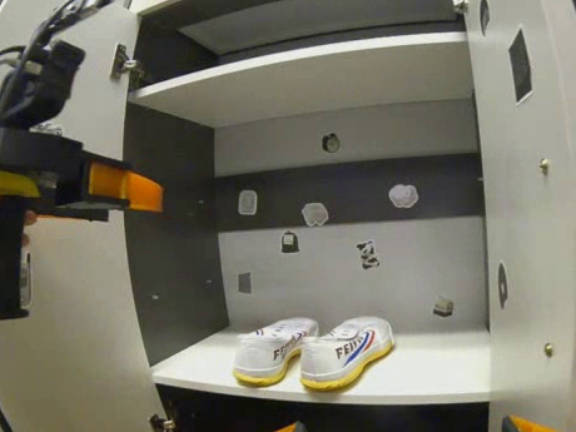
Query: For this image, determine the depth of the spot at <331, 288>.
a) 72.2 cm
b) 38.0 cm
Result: a
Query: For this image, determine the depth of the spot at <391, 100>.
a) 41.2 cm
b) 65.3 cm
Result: b
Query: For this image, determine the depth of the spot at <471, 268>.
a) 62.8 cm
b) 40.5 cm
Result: a
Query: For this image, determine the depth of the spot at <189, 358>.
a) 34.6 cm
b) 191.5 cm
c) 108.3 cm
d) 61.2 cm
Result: d
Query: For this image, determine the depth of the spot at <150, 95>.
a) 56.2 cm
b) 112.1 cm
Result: a
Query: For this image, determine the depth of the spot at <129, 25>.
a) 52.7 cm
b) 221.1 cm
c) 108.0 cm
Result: a
